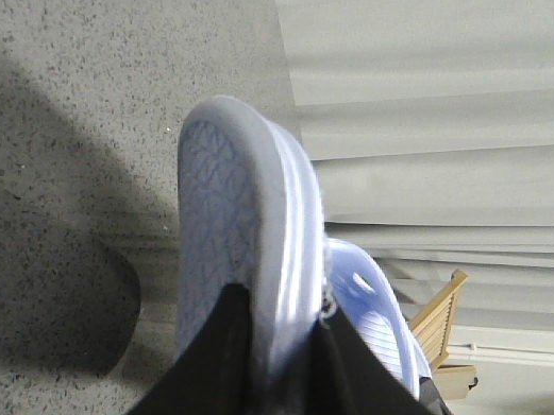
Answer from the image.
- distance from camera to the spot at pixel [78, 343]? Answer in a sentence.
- In this image, the depth of the spot at pixel [78, 343] is roughly 9.6 in.
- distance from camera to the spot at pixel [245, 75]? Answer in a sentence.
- In this image, the depth of the spot at pixel [245, 75] is roughly 19.2 in.
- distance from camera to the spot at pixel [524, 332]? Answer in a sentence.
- In this image, the depth of the spot at pixel [524, 332] is roughly 51.8 in.
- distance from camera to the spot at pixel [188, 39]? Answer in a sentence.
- In this image, the depth of the spot at pixel [188, 39] is roughly 13.9 in.
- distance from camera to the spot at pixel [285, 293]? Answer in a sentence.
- In this image, the depth of the spot at pixel [285, 293] is roughly 3.8 in.
